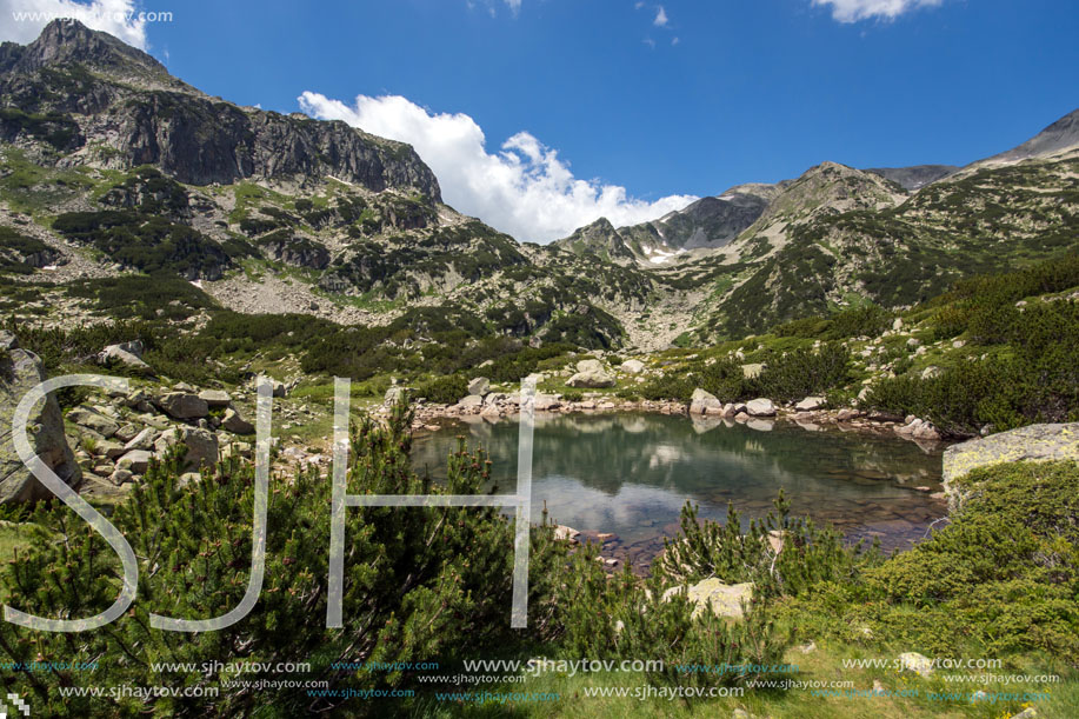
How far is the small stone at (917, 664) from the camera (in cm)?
441.8
